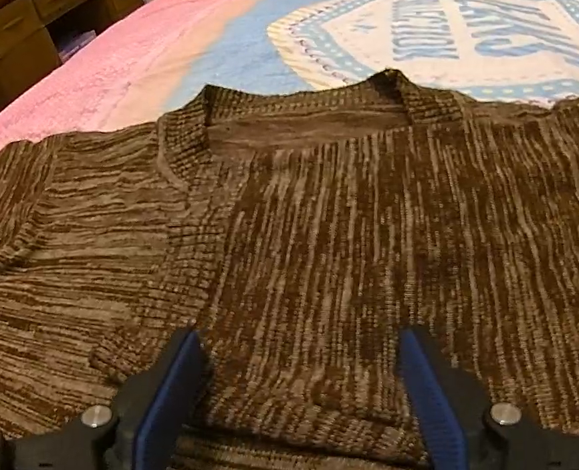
(1) Measure the spot at pixel (178, 81) to the spot at pixel (163, 352), straight line. [cm] No need to be exact. Digits only.
Solution: 26
(2) Point to a brown marled knit cardigan, then give the depth in cm.
Solution: (376, 258), 14 centimeters
